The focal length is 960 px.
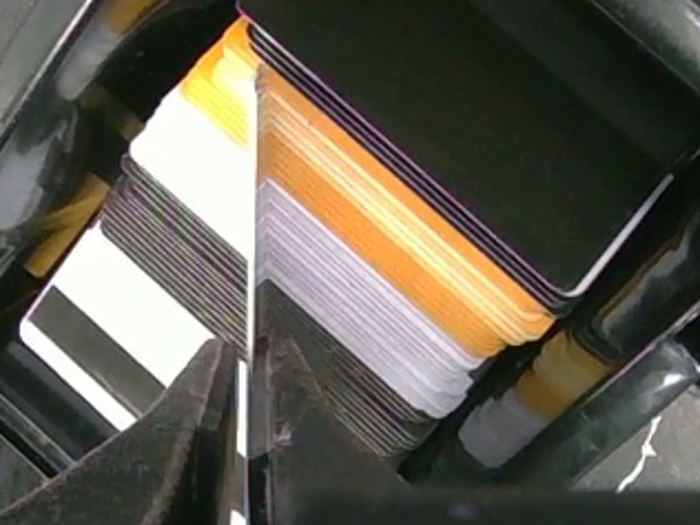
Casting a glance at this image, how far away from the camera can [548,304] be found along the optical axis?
0.625 feet

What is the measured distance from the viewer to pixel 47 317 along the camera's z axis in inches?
9.07

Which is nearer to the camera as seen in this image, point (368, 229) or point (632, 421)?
point (632, 421)

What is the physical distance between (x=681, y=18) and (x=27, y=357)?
16.9cm

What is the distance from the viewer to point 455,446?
19.5cm

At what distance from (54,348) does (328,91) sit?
3.87 inches

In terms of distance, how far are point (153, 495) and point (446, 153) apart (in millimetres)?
117

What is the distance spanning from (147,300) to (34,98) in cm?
6.8

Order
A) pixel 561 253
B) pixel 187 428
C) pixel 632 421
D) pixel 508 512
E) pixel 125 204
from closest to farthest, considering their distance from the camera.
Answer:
pixel 508 512 < pixel 187 428 < pixel 632 421 < pixel 561 253 < pixel 125 204

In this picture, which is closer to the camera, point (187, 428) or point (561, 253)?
point (187, 428)

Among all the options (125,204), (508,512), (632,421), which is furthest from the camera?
(125,204)

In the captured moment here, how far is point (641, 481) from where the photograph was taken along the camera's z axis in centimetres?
23.6

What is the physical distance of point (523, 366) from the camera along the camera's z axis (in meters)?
0.194

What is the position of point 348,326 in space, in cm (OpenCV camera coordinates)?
(-0.1, 1.4, 20.4)

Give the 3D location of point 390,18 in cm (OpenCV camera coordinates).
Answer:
(0.8, -4.9, 19.1)

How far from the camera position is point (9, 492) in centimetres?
28.2

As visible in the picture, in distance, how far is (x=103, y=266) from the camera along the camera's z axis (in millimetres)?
221

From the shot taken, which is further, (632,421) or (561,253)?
(561,253)

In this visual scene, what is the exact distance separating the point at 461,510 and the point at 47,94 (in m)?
0.147

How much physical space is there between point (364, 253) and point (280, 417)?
95 mm

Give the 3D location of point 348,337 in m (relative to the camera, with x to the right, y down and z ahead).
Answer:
(-0.001, 0.016, 0.205)

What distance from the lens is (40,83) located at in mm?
161

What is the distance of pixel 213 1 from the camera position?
0.638 ft
